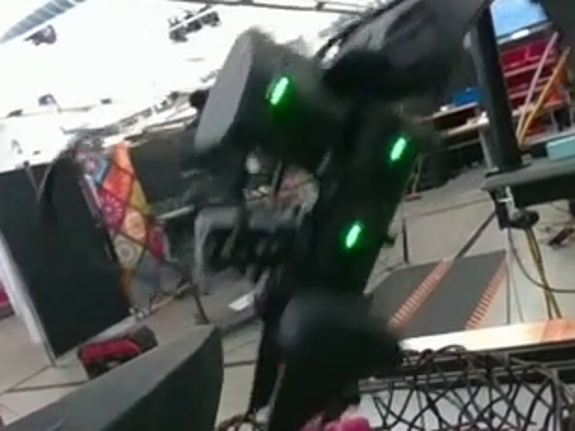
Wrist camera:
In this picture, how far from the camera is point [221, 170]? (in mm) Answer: Approximately 344 mm.
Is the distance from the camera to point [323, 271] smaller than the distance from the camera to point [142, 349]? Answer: Yes.
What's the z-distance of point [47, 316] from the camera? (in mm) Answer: Approximately 4673 mm.
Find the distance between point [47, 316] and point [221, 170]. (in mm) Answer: Approximately 4720 mm.
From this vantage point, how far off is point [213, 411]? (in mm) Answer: Approximately 103 mm.
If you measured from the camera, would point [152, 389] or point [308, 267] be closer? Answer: Point [152, 389].
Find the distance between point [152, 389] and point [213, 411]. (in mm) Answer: Approximately 25 mm.
